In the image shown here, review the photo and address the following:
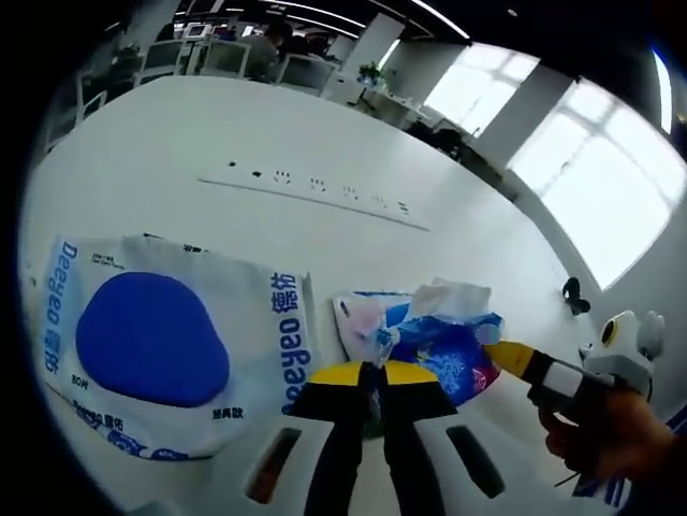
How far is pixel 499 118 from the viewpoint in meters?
2.09

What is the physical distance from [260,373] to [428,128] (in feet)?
8.75

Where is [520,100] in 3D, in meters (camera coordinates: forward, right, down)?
(1.764, 1.937, -2.060)

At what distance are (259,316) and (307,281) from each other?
0.127 ft

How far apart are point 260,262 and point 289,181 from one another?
0.389 feet

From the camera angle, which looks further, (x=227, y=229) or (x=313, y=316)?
(x=227, y=229)

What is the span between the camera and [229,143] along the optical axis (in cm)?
22.4

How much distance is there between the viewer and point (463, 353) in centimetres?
14.9

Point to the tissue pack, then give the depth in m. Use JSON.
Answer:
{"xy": [435, 345], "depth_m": 0.140}

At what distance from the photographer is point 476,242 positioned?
38.1 centimetres

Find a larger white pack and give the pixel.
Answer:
[160,345]

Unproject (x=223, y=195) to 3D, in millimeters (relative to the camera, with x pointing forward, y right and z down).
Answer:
(174, -131, -65)

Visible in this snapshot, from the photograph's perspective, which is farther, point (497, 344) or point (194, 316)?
point (497, 344)

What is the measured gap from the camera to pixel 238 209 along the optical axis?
0.17 metres

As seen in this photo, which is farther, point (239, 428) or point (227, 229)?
point (227, 229)

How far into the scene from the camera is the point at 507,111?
77.67 inches

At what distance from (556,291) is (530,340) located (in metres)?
0.49

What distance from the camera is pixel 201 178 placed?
170mm

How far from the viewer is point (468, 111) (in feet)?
8.48
